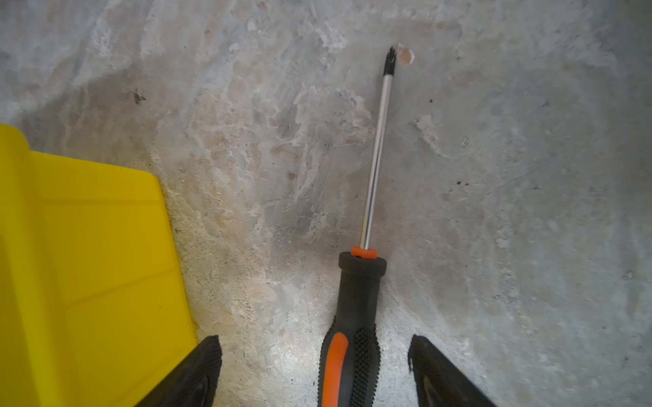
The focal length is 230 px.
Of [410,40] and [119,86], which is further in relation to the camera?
[119,86]

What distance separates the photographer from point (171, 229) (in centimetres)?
16.2

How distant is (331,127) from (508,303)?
13.0cm

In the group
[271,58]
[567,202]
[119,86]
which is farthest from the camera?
[119,86]

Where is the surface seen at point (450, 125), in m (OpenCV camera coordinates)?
(0.071, -0.044, 0.121)

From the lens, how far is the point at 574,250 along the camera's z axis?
0.112 metres

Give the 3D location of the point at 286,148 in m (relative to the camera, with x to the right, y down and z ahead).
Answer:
(-0.019, -0.039, 0.141)

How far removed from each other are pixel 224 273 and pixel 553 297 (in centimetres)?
18.5

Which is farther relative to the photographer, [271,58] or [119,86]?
[119,86]

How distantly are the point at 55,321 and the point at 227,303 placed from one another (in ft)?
0.264

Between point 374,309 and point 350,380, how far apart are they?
34 mm

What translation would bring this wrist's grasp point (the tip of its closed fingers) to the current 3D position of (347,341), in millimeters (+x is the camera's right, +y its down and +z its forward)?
(17, 9, 21)

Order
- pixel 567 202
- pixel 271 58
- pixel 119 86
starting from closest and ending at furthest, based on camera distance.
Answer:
1. pixel 567 202
2. pixel 271 58
3. pixel 119 86

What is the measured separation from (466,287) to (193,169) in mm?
180

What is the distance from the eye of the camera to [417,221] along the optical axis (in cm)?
12.7

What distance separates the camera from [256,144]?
0.145m

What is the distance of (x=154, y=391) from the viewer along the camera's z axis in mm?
66

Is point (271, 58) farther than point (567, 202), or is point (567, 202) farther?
point (271, 58)

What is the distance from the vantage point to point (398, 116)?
0.126 metres

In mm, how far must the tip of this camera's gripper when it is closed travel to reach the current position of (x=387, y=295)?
58

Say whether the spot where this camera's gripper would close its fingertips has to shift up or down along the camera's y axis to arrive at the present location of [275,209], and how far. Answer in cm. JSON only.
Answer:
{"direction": "up", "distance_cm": 5.4}

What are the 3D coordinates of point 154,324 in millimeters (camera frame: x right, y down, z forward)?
(-92, 58, 130)

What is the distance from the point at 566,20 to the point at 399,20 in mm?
75

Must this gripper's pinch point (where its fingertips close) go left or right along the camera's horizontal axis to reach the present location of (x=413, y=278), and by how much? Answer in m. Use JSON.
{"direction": "right", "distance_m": 0.056}

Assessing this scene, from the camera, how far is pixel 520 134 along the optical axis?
0.375 ft

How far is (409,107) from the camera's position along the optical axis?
0.410ft

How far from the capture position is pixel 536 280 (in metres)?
0.116
